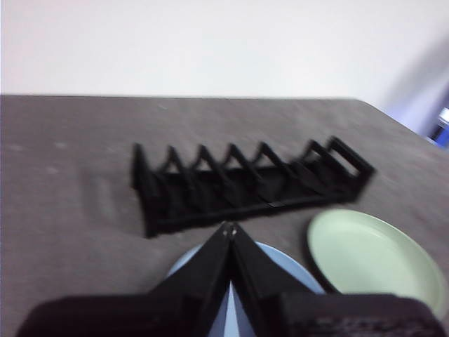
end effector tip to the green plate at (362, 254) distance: 425 millimetres
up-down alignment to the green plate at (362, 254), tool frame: down 223 millimetres
